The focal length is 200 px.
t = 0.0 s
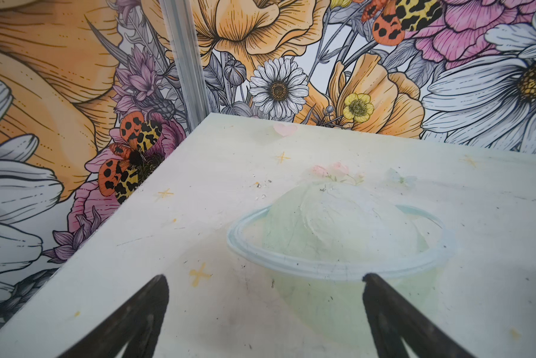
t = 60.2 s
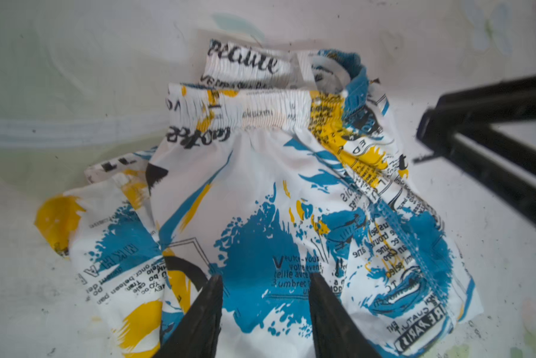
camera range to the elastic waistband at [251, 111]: 144mm.
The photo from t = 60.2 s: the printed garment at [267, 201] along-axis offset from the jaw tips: 50mm.
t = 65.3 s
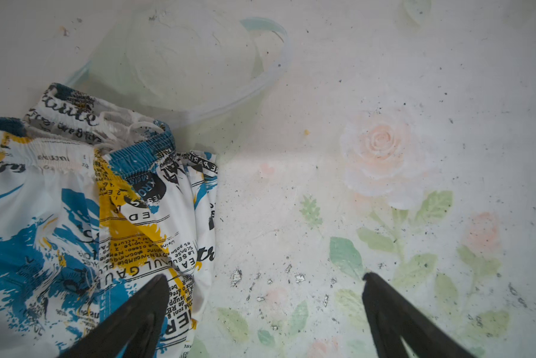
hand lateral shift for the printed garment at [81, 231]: Left 160mm.
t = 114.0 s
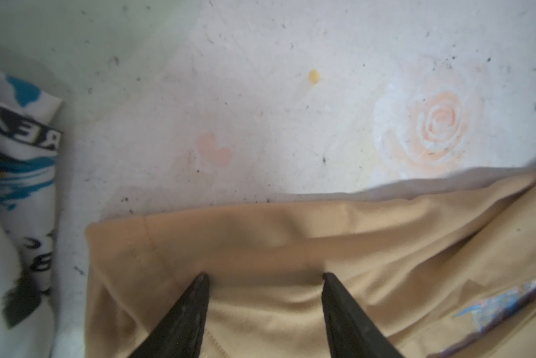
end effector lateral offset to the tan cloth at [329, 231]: Right 35mm.
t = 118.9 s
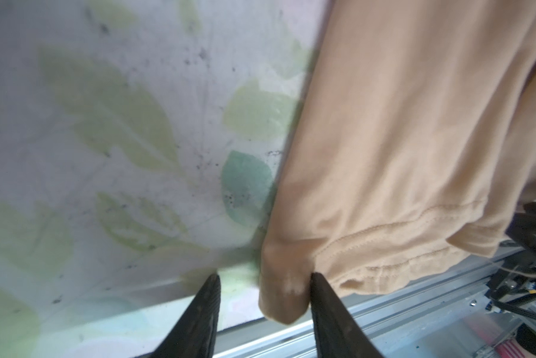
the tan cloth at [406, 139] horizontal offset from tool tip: Right 60mm.
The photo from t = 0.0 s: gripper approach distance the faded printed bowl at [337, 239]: 123mm.
